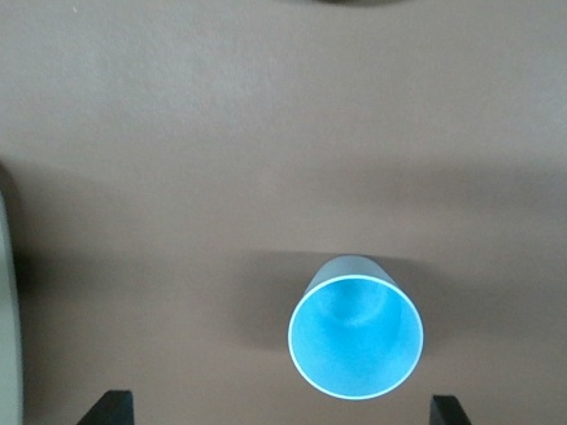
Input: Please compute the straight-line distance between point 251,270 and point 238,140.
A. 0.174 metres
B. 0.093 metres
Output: B
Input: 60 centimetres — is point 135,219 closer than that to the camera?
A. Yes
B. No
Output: A
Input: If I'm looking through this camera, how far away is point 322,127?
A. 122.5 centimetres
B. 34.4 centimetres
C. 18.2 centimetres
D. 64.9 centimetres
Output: B
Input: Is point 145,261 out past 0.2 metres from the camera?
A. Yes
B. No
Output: A
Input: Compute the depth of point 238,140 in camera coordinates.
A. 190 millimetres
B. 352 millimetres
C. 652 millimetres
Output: B
